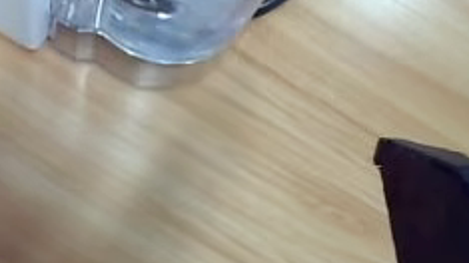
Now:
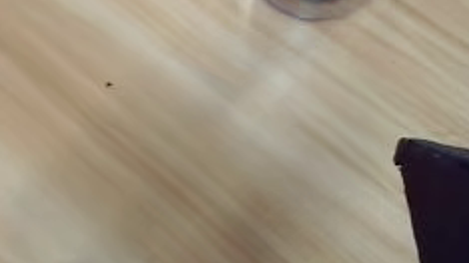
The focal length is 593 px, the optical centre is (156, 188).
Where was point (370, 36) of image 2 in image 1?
[225, 102]
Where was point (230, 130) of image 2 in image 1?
[84, 237]
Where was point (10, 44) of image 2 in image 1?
out of view
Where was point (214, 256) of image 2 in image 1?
out of view
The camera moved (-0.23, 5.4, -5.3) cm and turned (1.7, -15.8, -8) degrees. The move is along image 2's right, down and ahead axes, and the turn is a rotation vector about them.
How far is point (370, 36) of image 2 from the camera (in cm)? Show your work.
Same point in image 1: (225, 102)
Lens distortion: small
Corrected for the turn = (225, 102) rotated by (-1.7, 15.8, 8) degrees = (411, 137)
Disparity in y = 137 - 36 = 101 px
Pixels from centre = 137 - 188 = -51 px
Depth = (focal length · move down - pixels from centre · move ahead) / disparity = (593 · 5.4 - (-51) · (-5.3)) / 101 = (3202.2 - 270.3) / 101 = 2931.9 / 101 = 29.0 cm
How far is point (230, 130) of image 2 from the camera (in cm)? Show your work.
Same point in image 1: (84, 237)
Lens distortion: small
Corrected for the turn = (84, 237) rotated by (-1.7, 15.8, 8) degrees = (241, 256)
Disparity in y = 256 - 130 = 126 px
Pixels from centre = 256 - 188 = 68 px
Depth = (focal length · move down - pixels from centre · move ahead) / disparity = (593 · 5.4 - 68 · (-5.3)) / 126 = (3202.2 - (-360.4)) / 126 = 3562.6 / 126 = 28.3 cm
